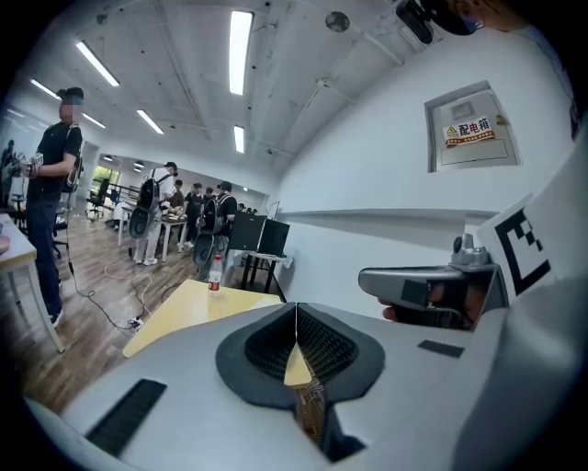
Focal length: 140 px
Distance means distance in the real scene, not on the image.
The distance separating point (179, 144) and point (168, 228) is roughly 369 centimetres.
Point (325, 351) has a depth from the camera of 7 centimetres.
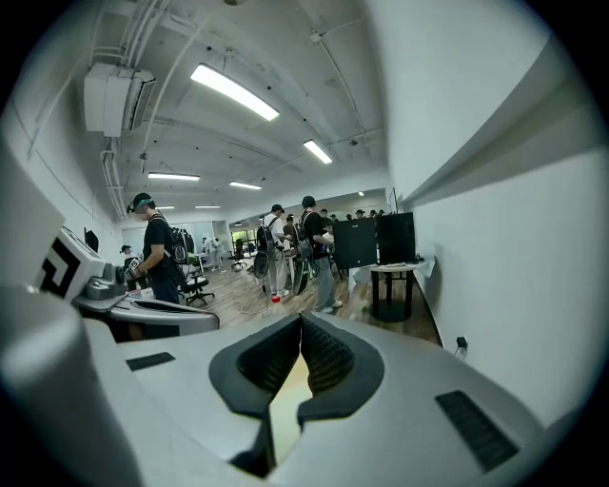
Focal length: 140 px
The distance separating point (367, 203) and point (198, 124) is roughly 476 centimetres.
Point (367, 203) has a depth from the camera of 428 centimetres.
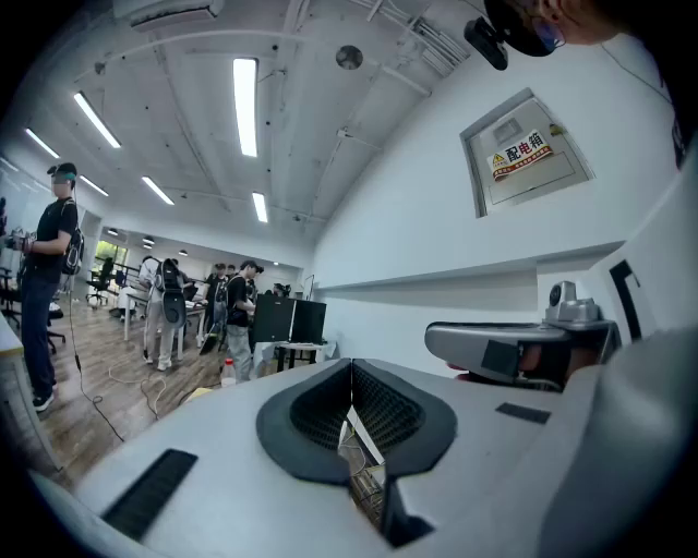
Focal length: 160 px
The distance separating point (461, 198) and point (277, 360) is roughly 329 centimetres.
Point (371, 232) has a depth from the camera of 147 centimetres.
